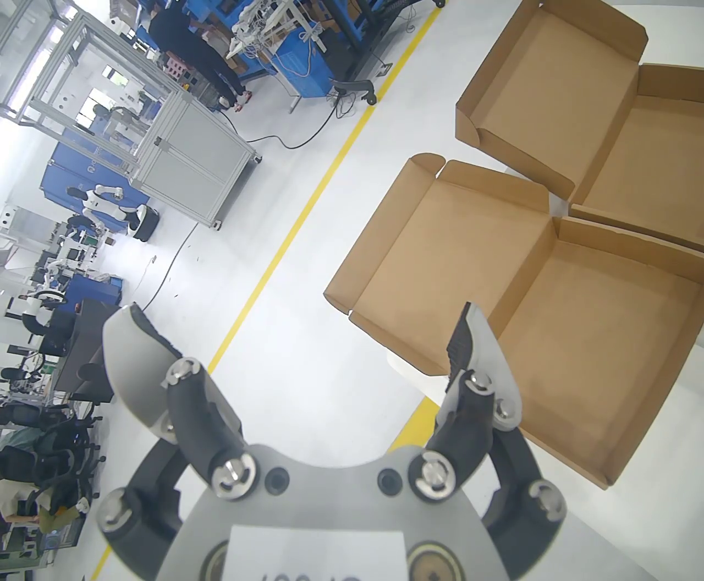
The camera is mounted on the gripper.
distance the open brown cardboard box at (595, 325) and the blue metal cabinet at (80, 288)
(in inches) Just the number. 199
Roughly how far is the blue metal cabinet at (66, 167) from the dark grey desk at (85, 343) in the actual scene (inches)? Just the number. 127
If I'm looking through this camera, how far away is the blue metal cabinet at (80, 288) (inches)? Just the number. 138
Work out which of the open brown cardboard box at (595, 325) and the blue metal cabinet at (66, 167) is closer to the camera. open brown cardboard box
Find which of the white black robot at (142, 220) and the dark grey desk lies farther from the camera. white black robot
